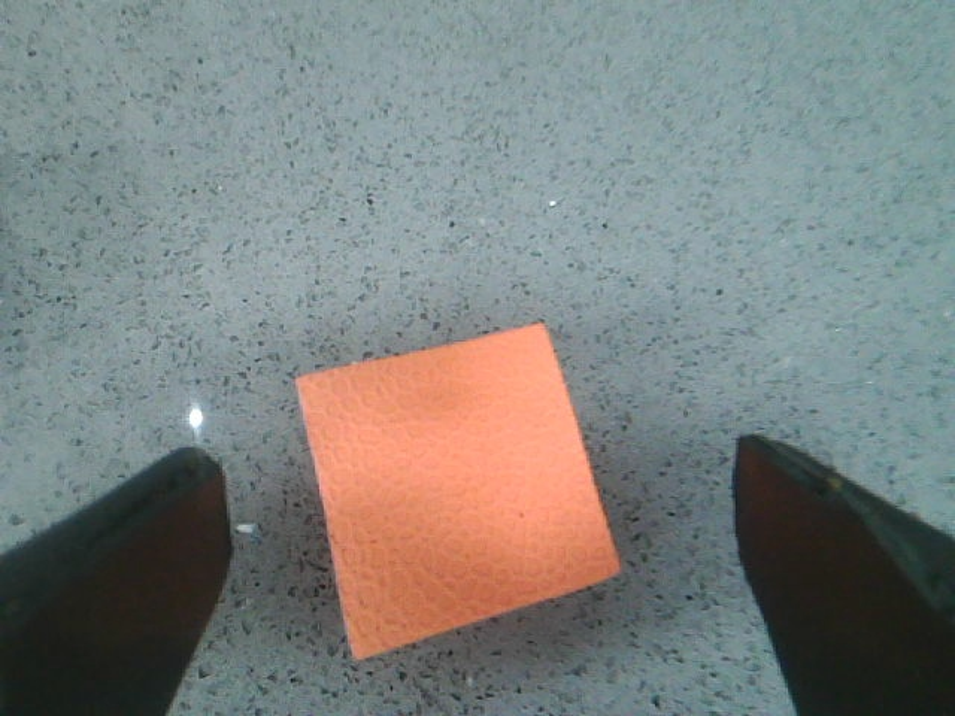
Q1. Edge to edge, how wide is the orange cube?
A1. The orange cube is approximately 0.058 metres in width.

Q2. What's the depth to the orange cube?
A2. The distance between the lens and the orange cube is 0.156 metres.

